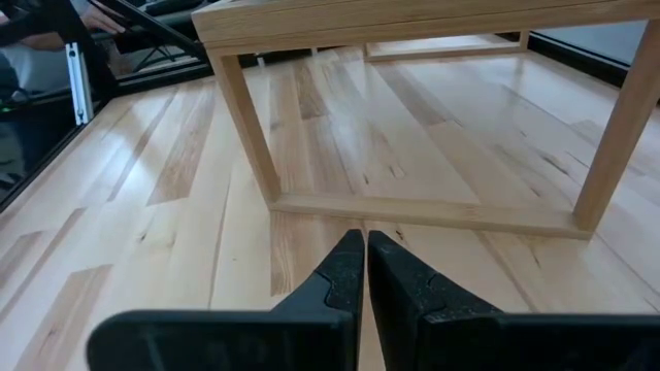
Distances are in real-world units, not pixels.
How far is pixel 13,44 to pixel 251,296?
Estimated: 0.927 meters.
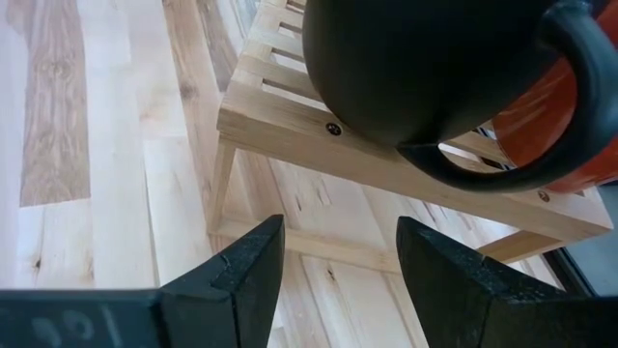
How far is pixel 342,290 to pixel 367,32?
Estimated: 0.257 meters.
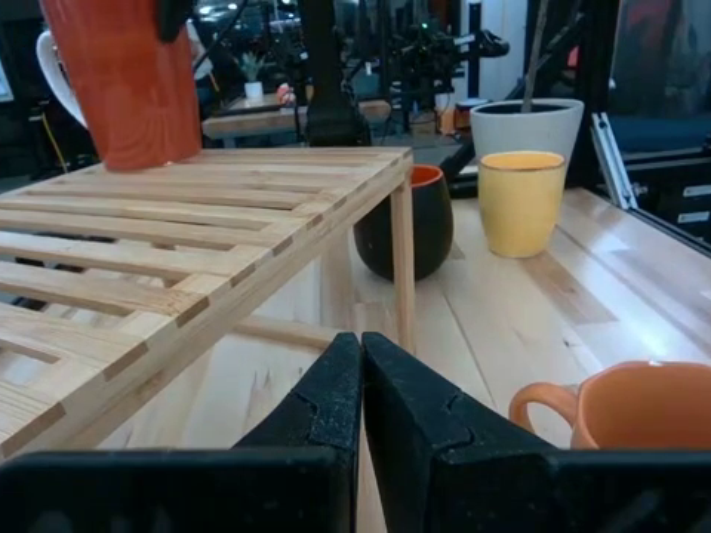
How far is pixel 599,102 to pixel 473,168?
Estimated: 0.193 meters.
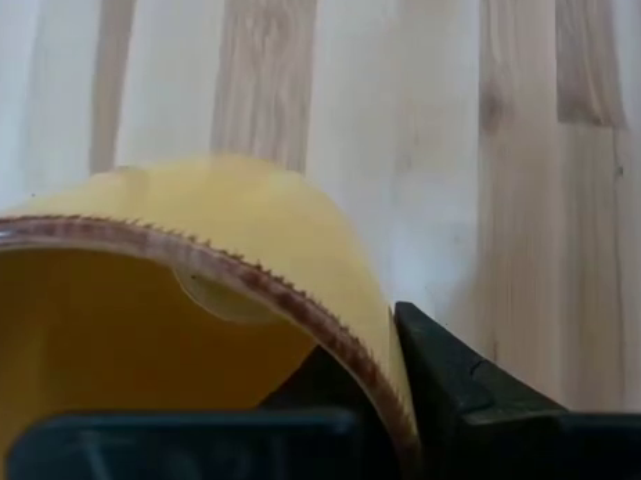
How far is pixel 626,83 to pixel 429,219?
Estimated: 0.133 meters.
